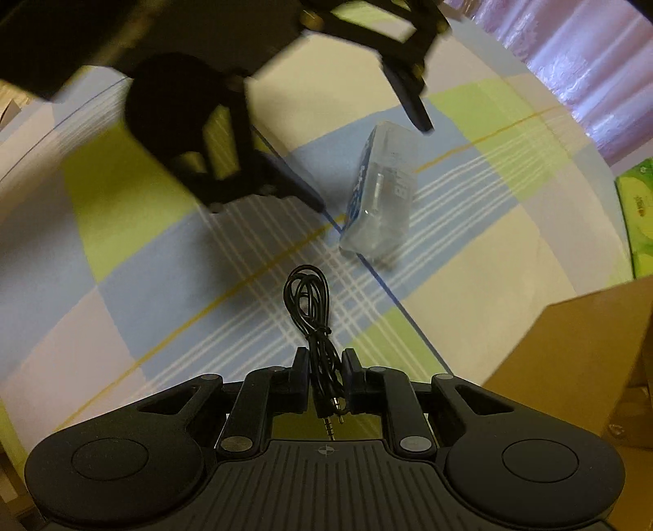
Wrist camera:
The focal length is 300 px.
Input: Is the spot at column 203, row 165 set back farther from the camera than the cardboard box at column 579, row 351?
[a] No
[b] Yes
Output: a
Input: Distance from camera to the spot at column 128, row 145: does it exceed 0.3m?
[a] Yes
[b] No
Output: b
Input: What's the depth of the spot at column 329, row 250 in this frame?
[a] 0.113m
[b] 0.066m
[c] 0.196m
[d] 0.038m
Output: c
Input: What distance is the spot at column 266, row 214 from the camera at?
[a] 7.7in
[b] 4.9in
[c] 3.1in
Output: a
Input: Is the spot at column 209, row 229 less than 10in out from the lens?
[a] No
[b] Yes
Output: b
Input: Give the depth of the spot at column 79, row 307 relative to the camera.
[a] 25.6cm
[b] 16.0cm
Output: b
